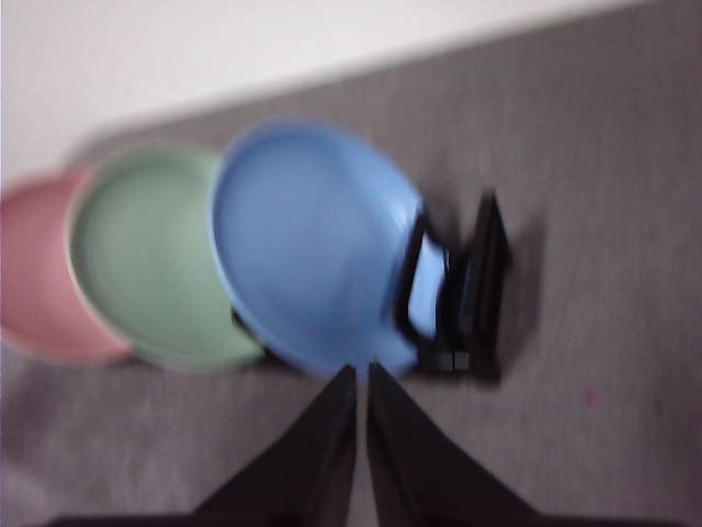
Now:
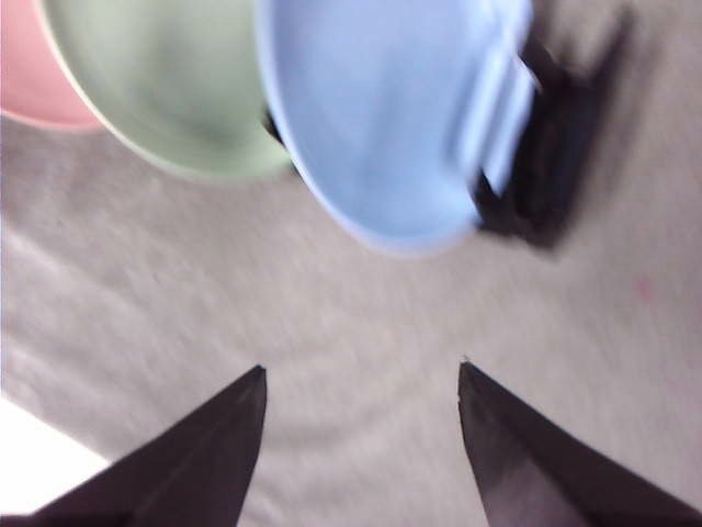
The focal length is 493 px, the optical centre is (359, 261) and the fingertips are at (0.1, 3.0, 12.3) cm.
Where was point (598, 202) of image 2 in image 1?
[526, 337]
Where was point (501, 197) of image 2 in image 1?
[433, 339]
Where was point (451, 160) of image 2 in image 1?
[385, 318]
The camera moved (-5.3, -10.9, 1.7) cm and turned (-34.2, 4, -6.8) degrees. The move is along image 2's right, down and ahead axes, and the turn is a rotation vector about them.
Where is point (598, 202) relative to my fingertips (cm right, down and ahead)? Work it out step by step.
Same point in image 1: (526, 337)
Lens distortion: small
Without the rotation = (526, 337) rotated by (34.2, -4, 6.8) degrees = (507, 49)
Disparity in y = 49 − 202 = -153 px
Pixels from centre = 49 − 261 = -212 px
Depth = (focal length × move down − pixels from centre × move ahead) ÷ disparity = (493 × (-10.9) − (-212) × 1.7) ÷ (-153) = (-5373.7 − (-360.4)) ÷ (-153) = -5013.3 ÷ (-153) = 32.8 cm
Right of the camera ≈ 15.7 cm
Down from the camera ≈ -3.9 cm
From the fingertips = (right, down, depth) − fingertips = (15.7, -3.9, 32.8) − (0.1, 3.0, 12.3) = (15.6, -6.9, 20.5) cm
Would closing now pinch that exact spot? no
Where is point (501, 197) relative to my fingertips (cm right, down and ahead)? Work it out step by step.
Same point in image 1: (433, 339)
Lens distortion: small
Without the rotation = (433, 339) rotated by (34.2, -4, 6.8) degrees = (410, 37)
Disparity in y = 37 − 197 = -160 px
Pixels from centre = 37 − 261 = -224 px
Depth = (focal length × move down − pixels from centre × move ahead) ÷ disparity = (493 × (-10.9) − (-224) × 1.7) ÷ (-160) = (-5373.7 − (-380.8)) ÷ (-160) = -4992.9 ÷ (-160) = 31.2 cm
Right of the camera = (x − centre x) × depth ÷ focal length = (501 − 359) × 31.2 ÷ 493 = 9.0 cm
Down from the camera = (y − centre y) × depth ÷ focal length = (197 − 261) × 31.2 ÷ 493 = -4.1 cm
From the fingertips = (right, down, depth) − fingertips = (9.0, -4.1, 31.2) − (0.1, 3.0, 12.3) = (8.9, -7.1, 18.9) cm
Would closing now pinch that exact spot? no
